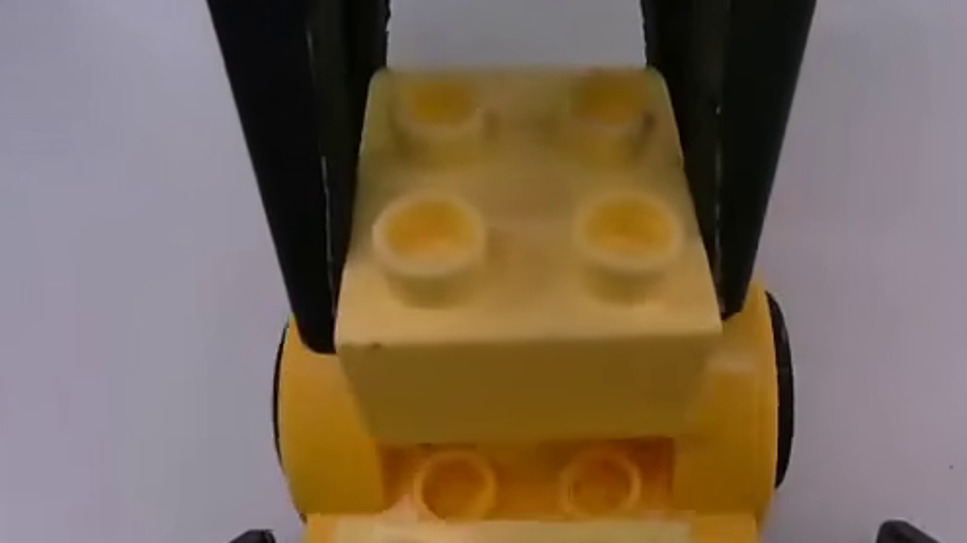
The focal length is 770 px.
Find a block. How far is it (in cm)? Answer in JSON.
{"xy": [528, 299], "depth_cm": 6.5}
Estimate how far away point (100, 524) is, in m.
0.11
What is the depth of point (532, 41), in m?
0.16
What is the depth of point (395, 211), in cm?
6.8
